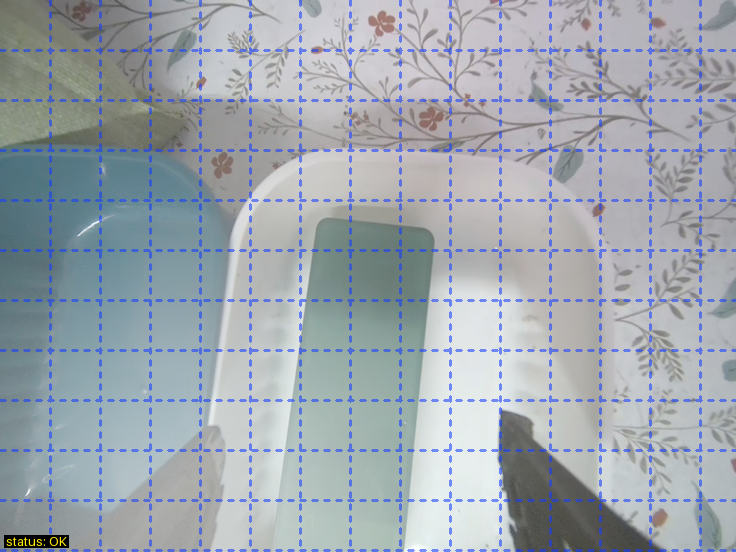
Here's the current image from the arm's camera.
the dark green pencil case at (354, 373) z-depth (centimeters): 16.9
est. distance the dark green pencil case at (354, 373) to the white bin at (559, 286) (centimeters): 11.2
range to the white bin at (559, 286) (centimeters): 15.5
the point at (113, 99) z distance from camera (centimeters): 17.6
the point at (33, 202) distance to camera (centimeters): 18.1
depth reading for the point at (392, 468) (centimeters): 16.5
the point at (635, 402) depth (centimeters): 18.3
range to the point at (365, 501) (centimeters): 16.3
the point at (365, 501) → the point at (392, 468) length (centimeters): 2.1
